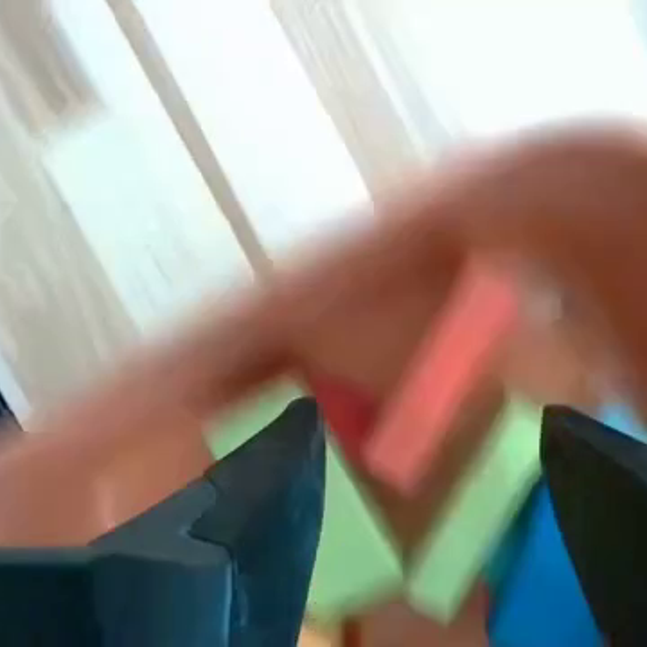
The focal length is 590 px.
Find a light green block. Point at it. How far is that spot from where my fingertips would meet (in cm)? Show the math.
Where the fingertips would meet: at (438, 428), depth ≈ 10.9 cm
Light green block: at (500, 477), depth ≈ 16.0 cm
Forward = object depth - fingertip depth = 16.0 - 10.9 = 5.1 cm
Right of the fingertips ≈ 2.2 cm
Down from the fingertips ≈ 2.2 cm
Distance = √(forward² + right² + down²) = √(5.1² + 2.2² + 2.2²) = 6.0 cm
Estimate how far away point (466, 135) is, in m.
0.17
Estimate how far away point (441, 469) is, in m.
0.18
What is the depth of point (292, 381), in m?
0.18
